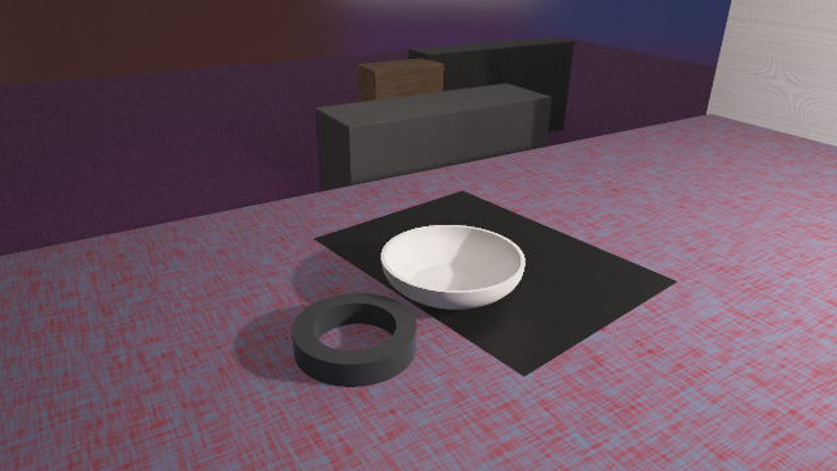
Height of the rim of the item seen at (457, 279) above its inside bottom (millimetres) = 36
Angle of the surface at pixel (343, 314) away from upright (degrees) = 0
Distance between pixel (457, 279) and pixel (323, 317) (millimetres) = 163
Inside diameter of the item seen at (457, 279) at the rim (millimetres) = 143
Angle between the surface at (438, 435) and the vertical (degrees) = 90
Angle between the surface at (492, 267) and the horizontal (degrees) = 34
